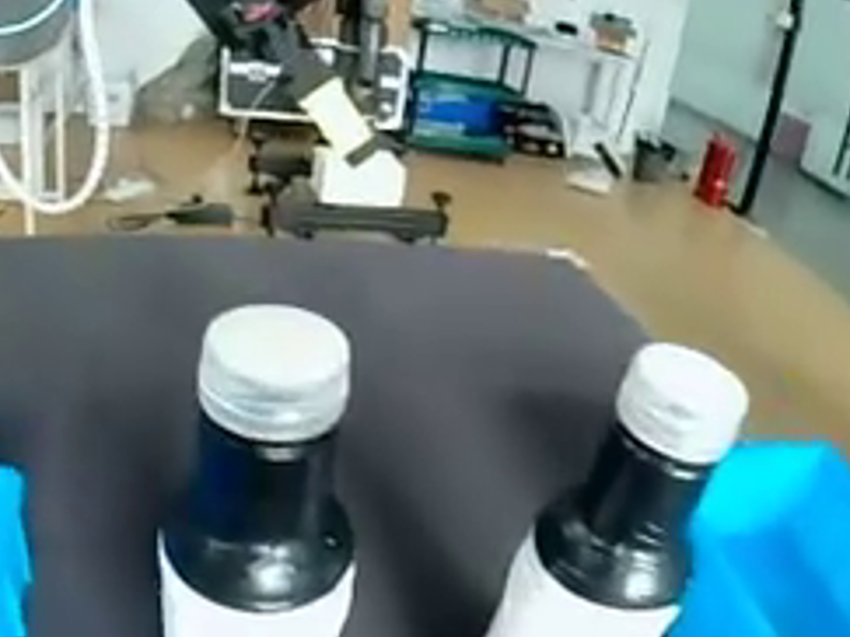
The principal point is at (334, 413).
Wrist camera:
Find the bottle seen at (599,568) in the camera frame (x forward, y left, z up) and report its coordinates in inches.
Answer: 9.0, -3.6, -2.1
